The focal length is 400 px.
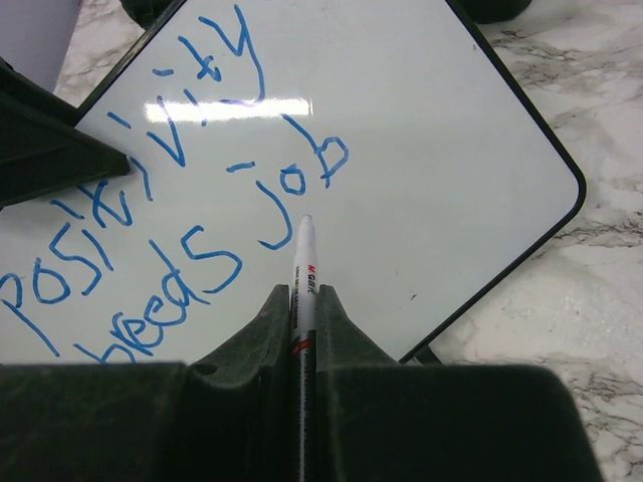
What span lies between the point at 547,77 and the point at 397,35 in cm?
17.8

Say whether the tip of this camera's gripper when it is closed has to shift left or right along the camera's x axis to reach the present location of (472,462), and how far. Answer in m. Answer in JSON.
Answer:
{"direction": "right", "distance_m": 0.018}

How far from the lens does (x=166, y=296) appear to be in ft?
0.955

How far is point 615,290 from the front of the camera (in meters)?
0.297

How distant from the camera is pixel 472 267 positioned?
30.4cm

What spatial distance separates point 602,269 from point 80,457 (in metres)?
0.359

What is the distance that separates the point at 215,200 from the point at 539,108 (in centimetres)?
28.9

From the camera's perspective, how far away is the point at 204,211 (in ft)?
0.909

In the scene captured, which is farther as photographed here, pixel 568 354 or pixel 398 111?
pixel 568 354

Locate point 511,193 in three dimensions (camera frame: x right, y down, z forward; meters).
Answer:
(0.141, -0.037, 0.294)

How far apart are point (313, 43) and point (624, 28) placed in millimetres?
280

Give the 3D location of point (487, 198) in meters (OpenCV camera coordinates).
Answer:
(0.123, -0.034, 0.295)

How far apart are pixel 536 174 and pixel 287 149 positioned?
18.5cm

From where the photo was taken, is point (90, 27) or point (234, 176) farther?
point (90, 27)

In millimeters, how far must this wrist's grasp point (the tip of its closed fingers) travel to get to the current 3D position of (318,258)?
150

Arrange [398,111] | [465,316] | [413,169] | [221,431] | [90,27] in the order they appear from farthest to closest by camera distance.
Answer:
[90,27], [465,316], [413,169], [398,111], [221,431]

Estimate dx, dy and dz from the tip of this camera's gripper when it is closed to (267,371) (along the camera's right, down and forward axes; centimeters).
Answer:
(-0.5, 0.4, -7.5)

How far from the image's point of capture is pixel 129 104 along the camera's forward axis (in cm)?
25.5

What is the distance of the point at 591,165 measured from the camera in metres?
0.321

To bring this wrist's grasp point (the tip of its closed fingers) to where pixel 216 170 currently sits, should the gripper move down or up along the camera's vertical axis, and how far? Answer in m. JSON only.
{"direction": "up", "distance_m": 0.070}

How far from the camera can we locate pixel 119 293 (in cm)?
28.8

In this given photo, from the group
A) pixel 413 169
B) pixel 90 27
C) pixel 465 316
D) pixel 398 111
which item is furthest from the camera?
pixel 90 27

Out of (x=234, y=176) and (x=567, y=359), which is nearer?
(x=234, y=176)

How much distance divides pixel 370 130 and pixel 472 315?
0.178m

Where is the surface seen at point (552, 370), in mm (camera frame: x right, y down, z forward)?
(176, 98, 302)

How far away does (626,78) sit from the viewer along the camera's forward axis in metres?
0.324

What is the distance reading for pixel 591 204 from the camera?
0.315m
